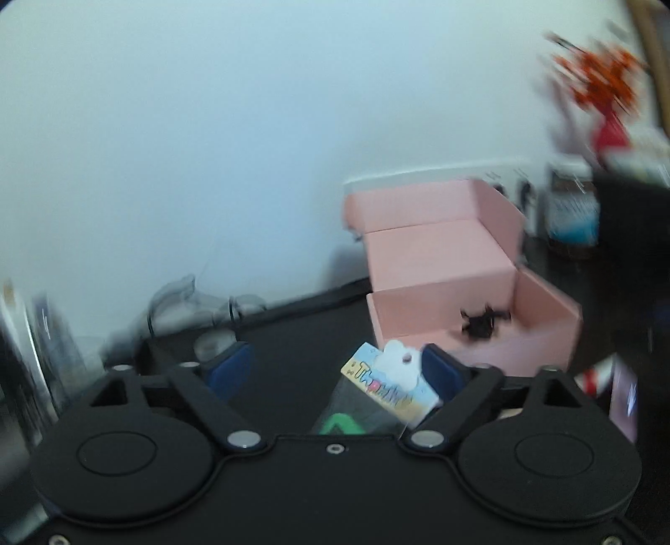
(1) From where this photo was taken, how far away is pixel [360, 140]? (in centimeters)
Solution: Pixel [360, 140] sits about 45.8 cm away.
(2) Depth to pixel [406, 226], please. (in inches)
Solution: Estimated at 15.5 in.
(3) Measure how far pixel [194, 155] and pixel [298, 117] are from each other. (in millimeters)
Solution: About 164 mm, straight-line.
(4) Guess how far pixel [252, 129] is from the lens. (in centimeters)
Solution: The camera is 41.6 cm from pixel [252, 129].
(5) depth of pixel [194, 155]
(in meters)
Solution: Maybe 0.405 m.
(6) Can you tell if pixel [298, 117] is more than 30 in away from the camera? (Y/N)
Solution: N
